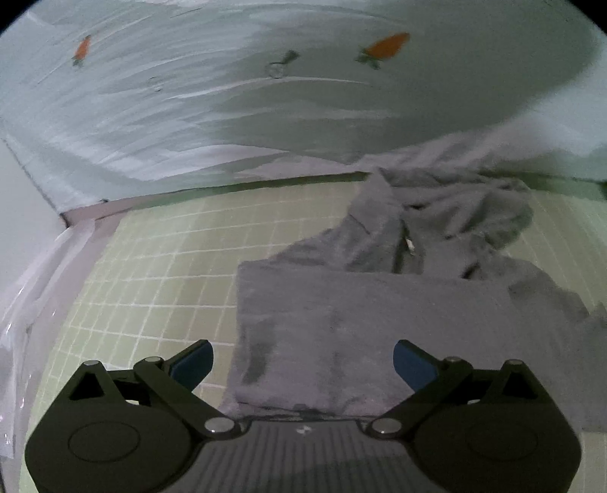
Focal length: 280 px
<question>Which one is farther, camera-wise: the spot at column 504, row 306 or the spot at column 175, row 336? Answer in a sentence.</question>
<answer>The spot at column 175, row 336 sits farther back.</answer>
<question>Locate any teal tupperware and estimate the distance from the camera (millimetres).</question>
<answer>This photo doesn't show any teal tupperware.</answer>
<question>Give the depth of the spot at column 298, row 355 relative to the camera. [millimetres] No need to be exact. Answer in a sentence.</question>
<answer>I'd say 248 millimeters.</answer>
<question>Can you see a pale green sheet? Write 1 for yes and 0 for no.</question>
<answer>1</answer>
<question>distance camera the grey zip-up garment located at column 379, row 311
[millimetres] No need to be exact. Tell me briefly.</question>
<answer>Approximately 261 millimeters.</answer>
